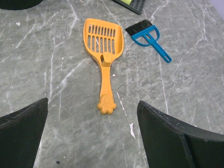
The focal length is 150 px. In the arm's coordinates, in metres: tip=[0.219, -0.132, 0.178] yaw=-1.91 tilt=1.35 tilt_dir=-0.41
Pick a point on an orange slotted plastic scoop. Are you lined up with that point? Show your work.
Orange slotted plastic scoop: pixel (104, 59)
Going straight down, the gripper lands at: (70, 130)
Error right in the picture ≈ 0.053 m
Error up in the picture ≈ 0.143 m
Picture right, in the arm's axes = (cos(yaw), sin(yaw)) = (cos(-1.91), sin(-1.91)) = (-0.333, -0.943)
Picture up, in the arm's axes = (-sin(yaw), cos(yaw)) = (0.943, -0.333)
Move = error right × picture right + error up × picture up = 0.053 × (-0.333, -0.943) + 0.143 × (0.943, -0.333) = (0.117, -0.098) m
New position = tip + move = (0.219, -0.132) + (0.117, -0.098) = (0.336, -0.230) m
Distance to move = √(0.117² + (-0.098)²) = 0.153 m
Lined up (within 0.02 m)? 0.153 ≥ 0.02, so no
